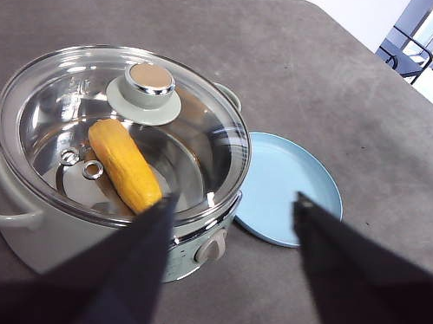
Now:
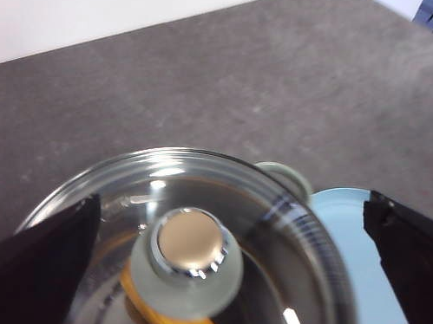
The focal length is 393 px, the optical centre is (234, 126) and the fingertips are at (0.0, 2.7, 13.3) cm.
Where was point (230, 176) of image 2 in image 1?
[182, 81]
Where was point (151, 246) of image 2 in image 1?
[125, 74]
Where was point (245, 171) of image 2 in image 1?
[196, 80]
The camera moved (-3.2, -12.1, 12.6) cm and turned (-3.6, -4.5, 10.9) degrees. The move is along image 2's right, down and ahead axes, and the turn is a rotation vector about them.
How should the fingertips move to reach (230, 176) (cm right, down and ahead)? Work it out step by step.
Same point in image 1: (182, 81)
Lens distortion: small
Corrected for the turn = (182, 81) rotated by (3.6, 4.5, -10.9) degrees = (203, 64)
Parallax in y = 64 − 176 = -112 px
Pixels from centre = 64 − 126 = -62 px
Depth = (focal length × move down − pixels from centre × move ahead) ÷ parallax = (393 × (-12.1) − (-62) × 12.6) ÷ (-112) = (-4755.3 − (-781.2)) ÷ (-112) = -3974.1 ÷ (-112) = 35.5 cm
Right of the camera = (x − centre x) × depth ÷ focal length = (230 − 234) × 35.5 ÷ 393 = -0.4 cm
Down from the camera = (y − centre y) × depth ÷ focal length = (176 − 126) × 35.5 ÷ 393 = 4.5 cm
Offset = (right, down, depth) − fingertips = (-0.4, 4.5, 35.5) − (0.0, 2.7, 13.3) = (-0.4, 1.8, 22.2) cm
Would the fingertips close on that exact spot? no
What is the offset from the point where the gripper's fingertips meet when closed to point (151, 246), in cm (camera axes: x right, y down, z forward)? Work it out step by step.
Same point in image 1: (125, 74)
Lens distortion: small
Corrected for the turn = (125, 74) rotated by (3.6, 4.5, -10.9) degrees = (147, 69)
Parallax in y = 69 − 246 = -177 px
Pixels from centre = 69 − 126 = -57 px
Depth = (focal length × move down − pixels from centre × move ahead) ÷ parallax = (393 × (-12.1) − (-57) × 12.6) ÷ (-177) = (-4755.3 − (-718.2)) ÷ (-177) = -4037.1 ÷ (-177) = 22.8 cm
Right of the camera = (x − centre x) × depth ÷ focal length = (151 − 234) × 22.8 ÷ 393 = -4.8 cm
Down from the camera = (y − centre y) × depth ÷ focal length = (246 − 126) × 22.8 ÷ 393 = 7.0 cm
Offset = (right, down, depth) − fingertips = (-4.8, 7.0, 22.8) − (0.0, 2.7, 13.3) = (-4.8, 4.3, 9.5) cm
Would the fingertips close on that exact spot? no
